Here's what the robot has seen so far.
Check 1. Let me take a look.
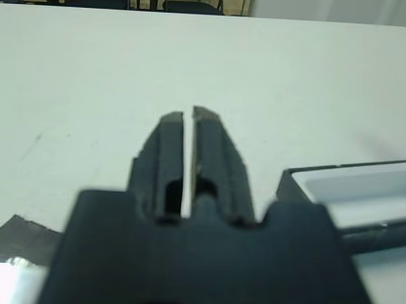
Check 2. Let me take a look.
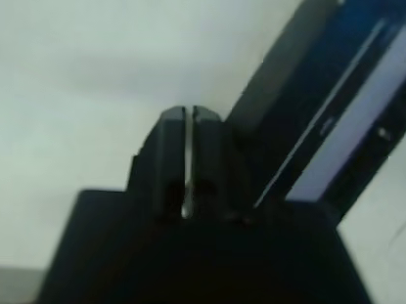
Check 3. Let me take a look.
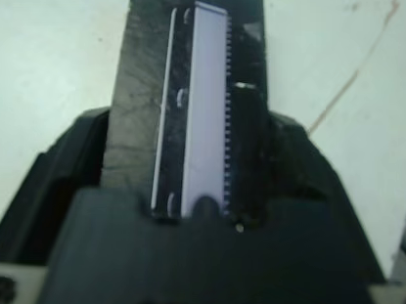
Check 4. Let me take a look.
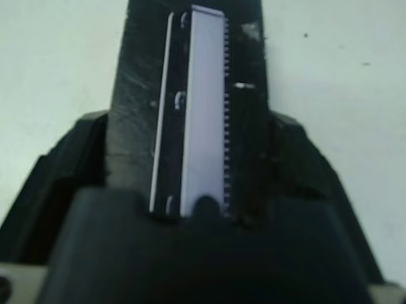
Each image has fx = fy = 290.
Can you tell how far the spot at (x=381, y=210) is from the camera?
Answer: About 10.9 cm
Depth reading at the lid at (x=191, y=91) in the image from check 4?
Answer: About 9.3 cm
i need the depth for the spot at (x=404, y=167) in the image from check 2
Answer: About 15.1 cm
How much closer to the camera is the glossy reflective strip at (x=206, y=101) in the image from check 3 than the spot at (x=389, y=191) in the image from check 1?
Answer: 10.3 cm
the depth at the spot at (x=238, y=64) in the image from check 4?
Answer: About 9.9 cm
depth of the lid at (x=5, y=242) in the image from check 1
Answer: About 11.2 cm
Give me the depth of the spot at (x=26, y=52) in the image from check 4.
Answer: About 11.1 cm
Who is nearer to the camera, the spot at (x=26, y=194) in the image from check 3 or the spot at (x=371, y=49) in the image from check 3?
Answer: The spot at (x=26, y=194) in the image from check 3
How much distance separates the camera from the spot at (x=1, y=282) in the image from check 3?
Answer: About 4.7 cm
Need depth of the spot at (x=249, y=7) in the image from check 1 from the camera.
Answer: About 251.3 cm
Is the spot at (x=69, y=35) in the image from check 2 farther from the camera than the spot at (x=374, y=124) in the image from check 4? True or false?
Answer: False
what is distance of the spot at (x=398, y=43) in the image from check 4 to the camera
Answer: About 13.9 cm
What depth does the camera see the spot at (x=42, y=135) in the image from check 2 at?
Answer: About 10.3 cm
